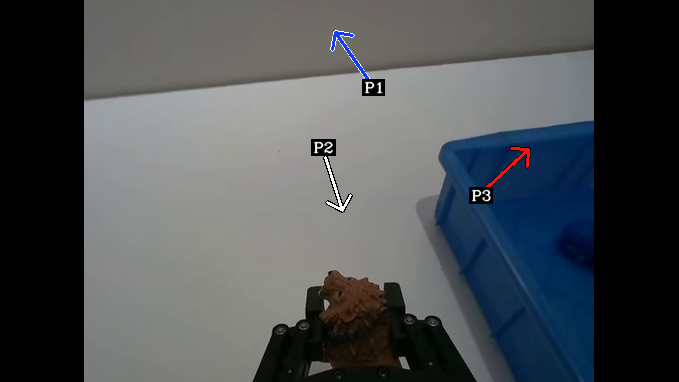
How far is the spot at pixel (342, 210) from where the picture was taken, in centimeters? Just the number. 28.1
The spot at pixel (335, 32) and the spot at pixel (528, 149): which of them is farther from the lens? spot at pixel (335, 32)
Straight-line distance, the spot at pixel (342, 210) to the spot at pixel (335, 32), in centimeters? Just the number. 24.6
